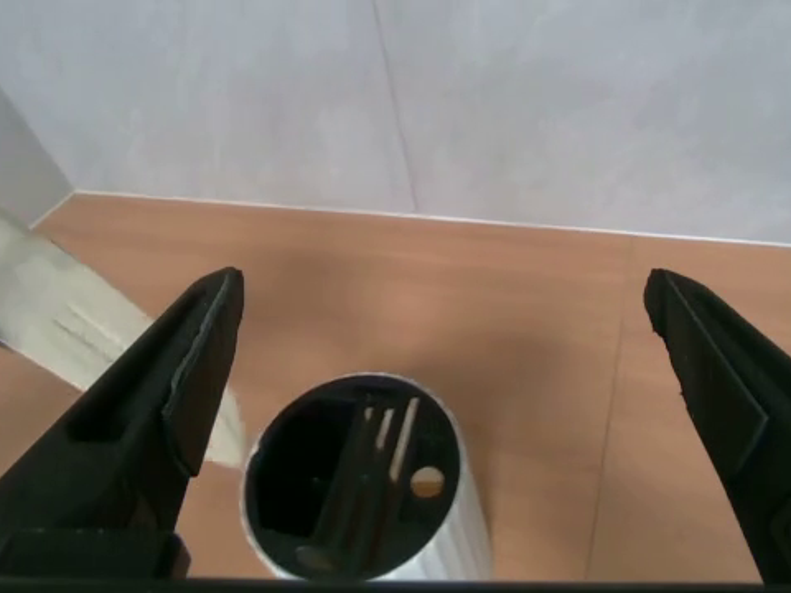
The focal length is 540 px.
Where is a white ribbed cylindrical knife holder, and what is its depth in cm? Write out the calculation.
Pixel: (361, 499)
Opposite edges: (246, 476), (472, 476)
Span in the image = 472 - 246 = 226 px
True span ≈ 14.0 cm
Distance = focal length × true span / span in the image = 540 × 14.0 / 226 = 33.5 cm
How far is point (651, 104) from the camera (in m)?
0.596
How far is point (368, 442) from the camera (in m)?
0.347
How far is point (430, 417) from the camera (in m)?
0.350
